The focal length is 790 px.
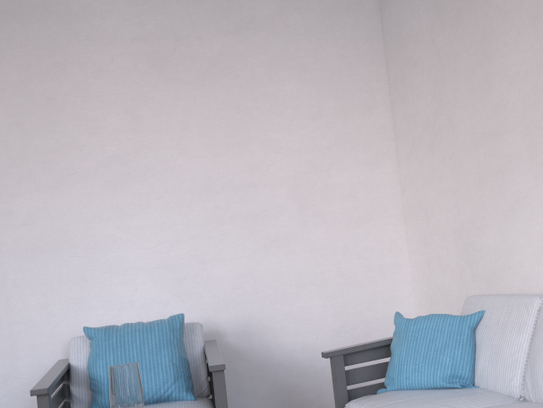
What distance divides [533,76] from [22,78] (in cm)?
263

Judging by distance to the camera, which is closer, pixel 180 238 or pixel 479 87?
pixel 479 87

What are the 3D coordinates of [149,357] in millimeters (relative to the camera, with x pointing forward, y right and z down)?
(3799, -574, 724)

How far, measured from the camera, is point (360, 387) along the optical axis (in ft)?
11.3

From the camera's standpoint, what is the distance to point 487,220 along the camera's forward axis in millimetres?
3607

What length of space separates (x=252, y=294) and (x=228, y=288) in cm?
14

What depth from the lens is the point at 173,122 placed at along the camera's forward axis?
4.44 meters

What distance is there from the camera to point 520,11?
3189 millimetres

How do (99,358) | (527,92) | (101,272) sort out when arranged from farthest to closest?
(101,272) → (99,358) → (527,92)

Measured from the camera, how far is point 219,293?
173 inches

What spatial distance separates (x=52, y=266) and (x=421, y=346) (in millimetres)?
2029

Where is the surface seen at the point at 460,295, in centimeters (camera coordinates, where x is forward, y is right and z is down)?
(397, 96, 47)

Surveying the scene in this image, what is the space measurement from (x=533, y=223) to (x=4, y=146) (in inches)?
106

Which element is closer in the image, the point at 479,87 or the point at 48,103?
the point at 479,87

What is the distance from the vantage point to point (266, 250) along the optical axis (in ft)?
14.6

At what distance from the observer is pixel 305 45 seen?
4.64 meters

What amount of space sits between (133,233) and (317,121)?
1215mm

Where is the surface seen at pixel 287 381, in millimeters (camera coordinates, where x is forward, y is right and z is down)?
(4402, 87, 986)

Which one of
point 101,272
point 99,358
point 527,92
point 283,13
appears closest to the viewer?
point 527,92

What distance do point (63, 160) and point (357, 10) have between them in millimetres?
1900

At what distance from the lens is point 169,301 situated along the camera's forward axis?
4.33 m

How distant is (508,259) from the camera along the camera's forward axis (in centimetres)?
344

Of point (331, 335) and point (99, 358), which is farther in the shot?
point (331, 335)
